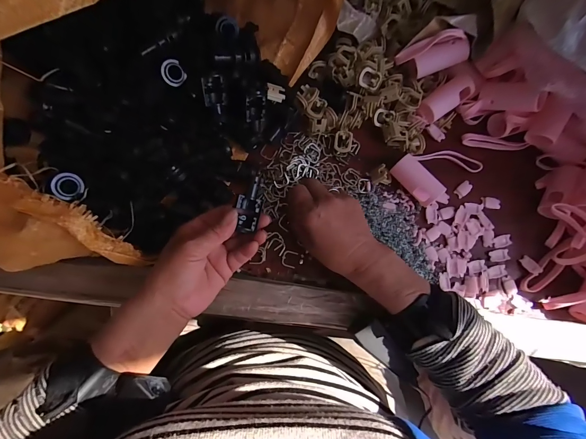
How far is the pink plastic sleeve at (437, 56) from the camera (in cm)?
35.6
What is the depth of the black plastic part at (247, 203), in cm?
28.4
